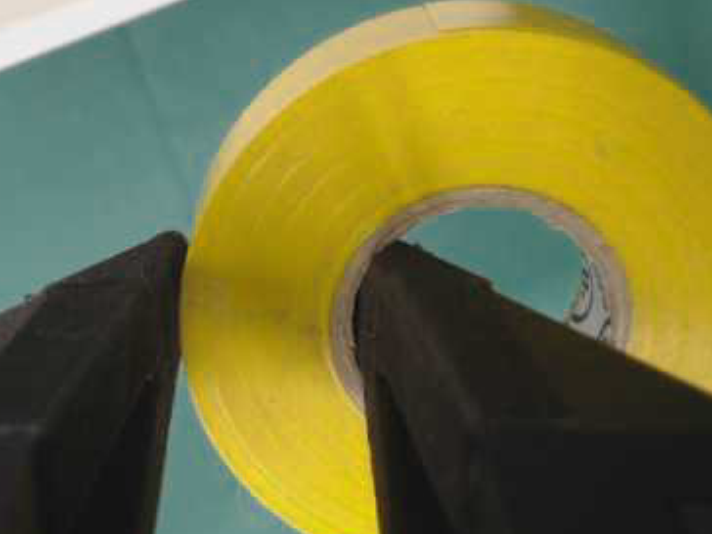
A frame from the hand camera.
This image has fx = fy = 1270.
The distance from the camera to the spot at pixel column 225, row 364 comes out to 14.7 centimetres.
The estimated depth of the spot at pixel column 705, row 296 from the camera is 14.7 centimetres.
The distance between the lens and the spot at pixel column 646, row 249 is 14.5 centimetres.
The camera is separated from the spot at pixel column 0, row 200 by 38.2 centimetres.
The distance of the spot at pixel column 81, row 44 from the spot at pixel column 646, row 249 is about 26.3 centimetres.
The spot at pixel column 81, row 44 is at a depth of 37.3 centimetres.
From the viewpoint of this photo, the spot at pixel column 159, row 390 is 14.6 centimetres away.
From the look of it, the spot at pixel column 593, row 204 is 14.2 centimetres from the camera.
